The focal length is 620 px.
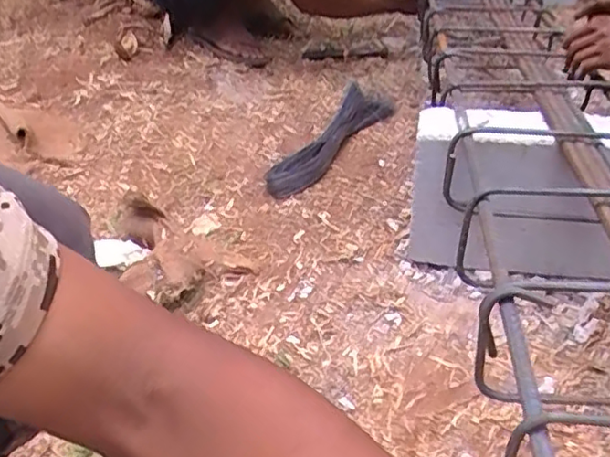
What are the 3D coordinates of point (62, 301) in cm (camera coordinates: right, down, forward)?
(-9.2, 2.7, 23.5)

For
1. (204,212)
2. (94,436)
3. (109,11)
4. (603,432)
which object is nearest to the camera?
(94,436)

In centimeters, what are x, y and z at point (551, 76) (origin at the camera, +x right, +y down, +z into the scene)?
(40.2, -24.8, 101.4)

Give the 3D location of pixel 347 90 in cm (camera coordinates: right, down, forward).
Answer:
(9.8, -32.0, 143.9)

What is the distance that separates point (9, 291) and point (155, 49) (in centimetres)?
151.3

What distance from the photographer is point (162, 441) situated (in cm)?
24.8

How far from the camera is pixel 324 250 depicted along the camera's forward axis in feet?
3.06

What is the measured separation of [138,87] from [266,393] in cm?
126.2

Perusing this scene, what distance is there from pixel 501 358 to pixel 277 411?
54.3cm

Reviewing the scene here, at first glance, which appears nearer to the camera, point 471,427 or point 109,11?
point 471,427

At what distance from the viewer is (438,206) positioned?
0.82 m

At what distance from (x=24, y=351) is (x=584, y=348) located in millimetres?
688

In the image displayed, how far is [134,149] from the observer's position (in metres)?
1.17

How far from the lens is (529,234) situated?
80.3cm

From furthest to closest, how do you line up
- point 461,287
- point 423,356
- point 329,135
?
point 329,135 → point 461,287 → point 423,356

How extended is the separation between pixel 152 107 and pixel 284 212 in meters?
0.45

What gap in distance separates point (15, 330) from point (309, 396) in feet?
0.37

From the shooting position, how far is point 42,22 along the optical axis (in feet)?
6.15

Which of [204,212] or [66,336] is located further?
[204,212]

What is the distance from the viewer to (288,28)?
6.002 ft

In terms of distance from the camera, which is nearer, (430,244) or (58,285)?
(58,285)

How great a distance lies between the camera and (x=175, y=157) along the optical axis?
1164 mm

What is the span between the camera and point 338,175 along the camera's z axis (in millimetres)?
1121
